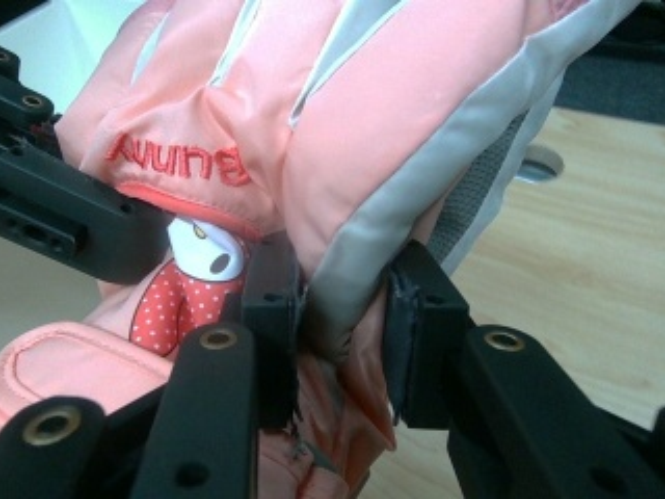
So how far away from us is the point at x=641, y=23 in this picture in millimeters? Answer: 1620 mm
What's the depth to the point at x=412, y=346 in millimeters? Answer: 77 mm
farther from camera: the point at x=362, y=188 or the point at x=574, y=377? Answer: The point at x=574, y=377
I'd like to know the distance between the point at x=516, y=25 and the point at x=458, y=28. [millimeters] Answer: 8 mm
